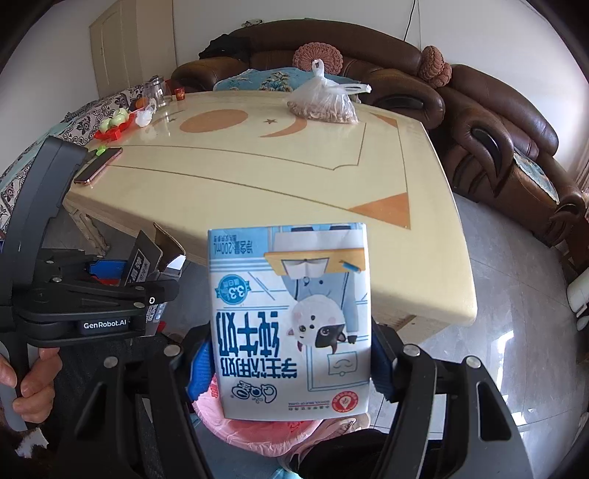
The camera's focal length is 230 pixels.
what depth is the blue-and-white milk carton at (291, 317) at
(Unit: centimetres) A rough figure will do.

Around 8 centimetres.

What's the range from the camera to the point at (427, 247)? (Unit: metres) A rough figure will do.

Estimated at 0.28 metres.

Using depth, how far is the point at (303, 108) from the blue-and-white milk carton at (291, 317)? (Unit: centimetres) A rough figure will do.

Just about 63 centimetres.

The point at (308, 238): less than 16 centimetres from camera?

Yes.

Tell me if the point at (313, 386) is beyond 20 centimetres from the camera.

No.

